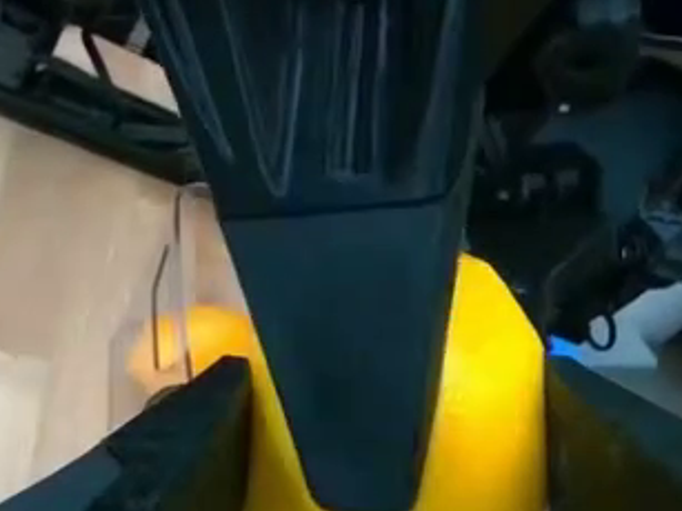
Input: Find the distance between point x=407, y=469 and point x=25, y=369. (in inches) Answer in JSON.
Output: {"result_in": 12.7}
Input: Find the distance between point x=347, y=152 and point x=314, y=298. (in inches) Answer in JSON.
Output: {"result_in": 0.7}
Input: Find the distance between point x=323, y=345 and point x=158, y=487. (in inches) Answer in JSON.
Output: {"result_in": 1.1}
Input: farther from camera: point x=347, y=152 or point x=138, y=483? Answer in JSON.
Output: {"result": "point x=347, y=152"}
